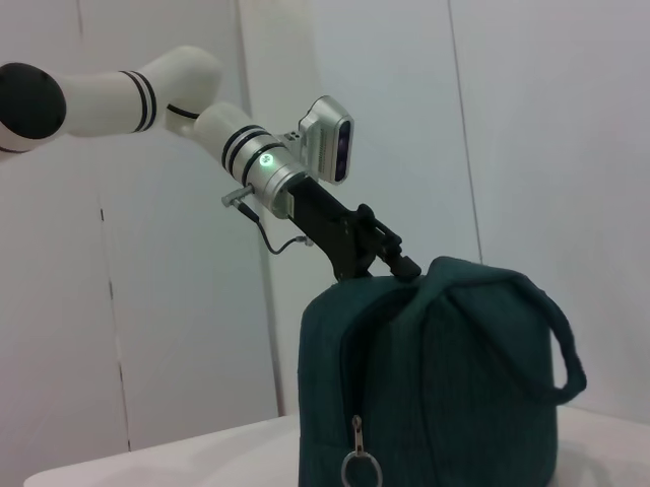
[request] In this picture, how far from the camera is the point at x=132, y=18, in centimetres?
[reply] 146.7
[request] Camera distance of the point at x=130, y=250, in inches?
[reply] 56.3
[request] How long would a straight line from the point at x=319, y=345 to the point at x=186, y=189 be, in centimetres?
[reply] 111.1
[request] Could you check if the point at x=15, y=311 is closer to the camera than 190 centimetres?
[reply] yes
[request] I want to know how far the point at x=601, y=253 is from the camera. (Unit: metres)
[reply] 0.662
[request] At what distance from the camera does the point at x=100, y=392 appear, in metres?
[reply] 1.383
